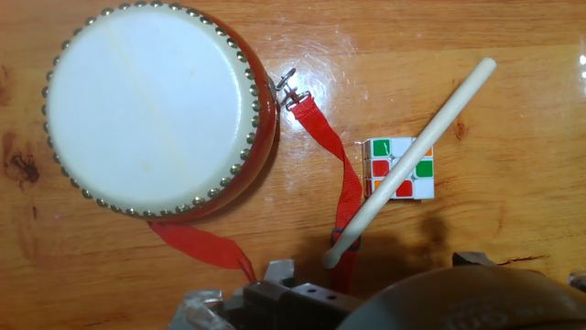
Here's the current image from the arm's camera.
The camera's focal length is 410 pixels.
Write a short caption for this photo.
Drum, stick and puzzle cube on a table
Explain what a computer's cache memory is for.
Cache memory keeps frequently used data close to the processor so it can be accessed quickly.
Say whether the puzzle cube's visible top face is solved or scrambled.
The visible top face of the puzzle cube is scrambled.
What's the distance to the pale wooden stick at 413,157 from the camera position?
14.3 inches
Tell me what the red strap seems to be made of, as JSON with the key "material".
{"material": "fabric"}
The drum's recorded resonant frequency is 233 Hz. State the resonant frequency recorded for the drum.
The drum's recorded resonant frequency is 233 Hz.
depth of the small multicoloured cube at 381,168
14.8 inches
